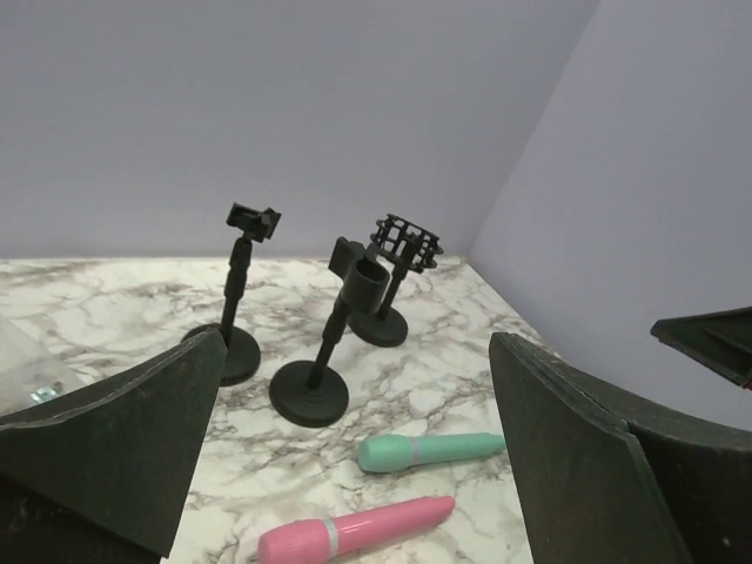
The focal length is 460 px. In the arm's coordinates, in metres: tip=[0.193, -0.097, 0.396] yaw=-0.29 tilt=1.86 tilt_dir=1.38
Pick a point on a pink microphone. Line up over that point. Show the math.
Pink microphone: pixel (309, 541)
Going straight down, the gripper lands: below the image
Offset right in the image ≈ 0.055 m
Offset up in the image ≈ 0.121 m
Image right, in the arm's axes = (cos(yaw), sin(yaw)) = (cos(-0.29), sin(-0.29)) = (0.958, -0.286)
Image up, in the arm's axes = (-sin(yaw), cos(yaw)) = (0.286, 0.958)
Move = offset right * image right + offset up * image up = 0.055 * (0.958, -0.286) + 0.121 * (0.286, 0.958) = (0.087, 0.100) m
Goal = tip + move = (0.193, -0.097) + (0.087, 0.100) = (0.280, 0.003) m
Distance to move = sqrt(0.087^2 + 0.100^2) = 0.133 m
Already lined up (within 0.02 m)? 0.133 >= 0.02, so no
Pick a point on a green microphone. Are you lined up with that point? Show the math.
Green microphone: pixel (388, 452)
Going straight down, the gripper lands: below the image
Offset right in the image ≈ 0.137 m
Offset up in the image ≈ 0.243 m
Image right, in the arm's axes = (cos(yaw), sin(yaw)) = (cos(-0.29), sin(-0.29)) = (0.958, -0.286)
Image up, in the arm's axes = (-sin(yaw), cos(yaw)) = (0.286, 0.958)
Move = offset right * image right + offset up * image up = 0.137 * (0.958, -0.286) + 0.243 * (0.286, 0.958) = (0.201, 0.194) m
Goal = tip + move = (0.193, -0.097) + (0.201, 0.194) = (0.394, 0.097) m
Distance to move = sqrt(0.201^2 + 0.194^2) = 0.279 m
Lined up (within 0.02 m)? 0.279 >= 0.02, so no
